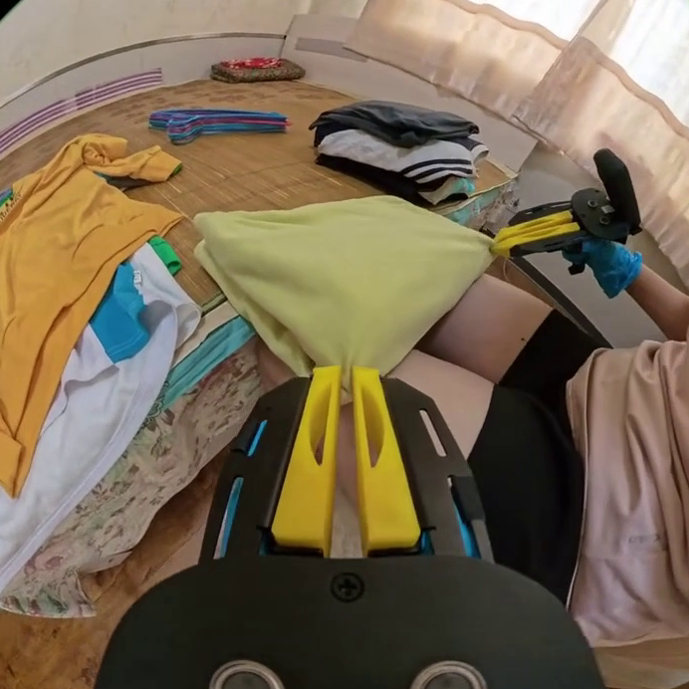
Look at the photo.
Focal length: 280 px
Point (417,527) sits 59 millimetres from the camera.
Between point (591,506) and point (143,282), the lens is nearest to point (591,506).
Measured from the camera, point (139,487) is 294 millimetres away.
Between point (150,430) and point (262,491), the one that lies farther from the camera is point (150,430).
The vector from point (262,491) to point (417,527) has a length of 42 millimetres.
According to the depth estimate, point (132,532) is 320 millimetres from the camera.
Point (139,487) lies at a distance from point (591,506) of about 510 millimetres.
